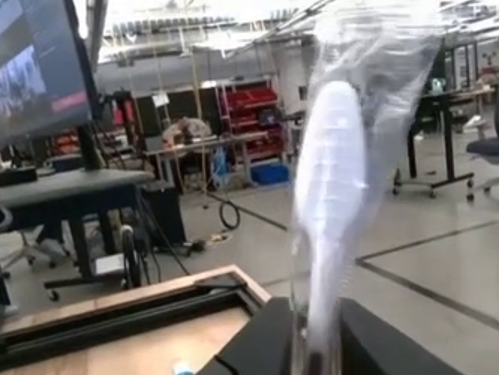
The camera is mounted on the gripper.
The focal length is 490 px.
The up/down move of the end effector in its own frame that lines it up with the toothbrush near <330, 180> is 32 mm up.
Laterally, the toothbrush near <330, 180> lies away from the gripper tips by 2 mm right.
